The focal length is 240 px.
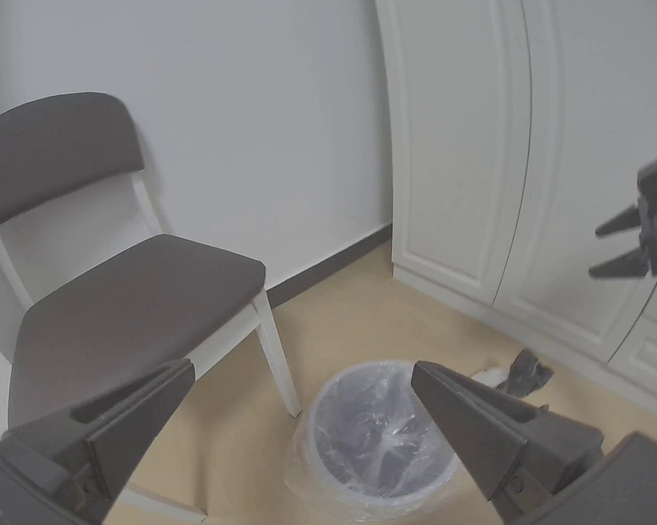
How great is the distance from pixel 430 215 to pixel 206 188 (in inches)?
26.26

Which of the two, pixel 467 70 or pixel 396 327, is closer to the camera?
pixel 467 70

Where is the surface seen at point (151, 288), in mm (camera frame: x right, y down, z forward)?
(-249, 40, 289)

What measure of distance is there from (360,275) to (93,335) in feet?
3.06

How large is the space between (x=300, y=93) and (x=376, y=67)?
423mm

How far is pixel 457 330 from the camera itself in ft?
2.40

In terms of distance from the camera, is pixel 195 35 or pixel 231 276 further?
pixel 195 35

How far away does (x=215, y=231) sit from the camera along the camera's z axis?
0.65 m

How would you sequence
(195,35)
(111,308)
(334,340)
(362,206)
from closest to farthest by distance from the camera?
(111,308) < (195,35) < (334,340) < (362,206)

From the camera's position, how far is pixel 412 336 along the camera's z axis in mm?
739

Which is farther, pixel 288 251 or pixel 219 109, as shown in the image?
pixel 288 251

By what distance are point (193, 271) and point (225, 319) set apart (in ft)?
0.35

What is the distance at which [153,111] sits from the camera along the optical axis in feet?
1.36

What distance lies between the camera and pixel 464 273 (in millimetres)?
719

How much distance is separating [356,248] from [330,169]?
401mm

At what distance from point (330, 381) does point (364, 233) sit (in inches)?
32.57

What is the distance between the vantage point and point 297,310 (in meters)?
0.89

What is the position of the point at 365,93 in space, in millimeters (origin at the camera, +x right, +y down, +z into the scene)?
(163, -663, 824)

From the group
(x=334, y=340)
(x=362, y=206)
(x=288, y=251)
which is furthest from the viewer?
(x=362, y=206)

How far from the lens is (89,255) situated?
418mm

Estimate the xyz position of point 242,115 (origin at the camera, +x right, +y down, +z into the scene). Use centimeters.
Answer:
(-23.0, -40.7, 56.7)

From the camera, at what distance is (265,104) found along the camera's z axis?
596 mm

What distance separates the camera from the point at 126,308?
25.2 centimetres
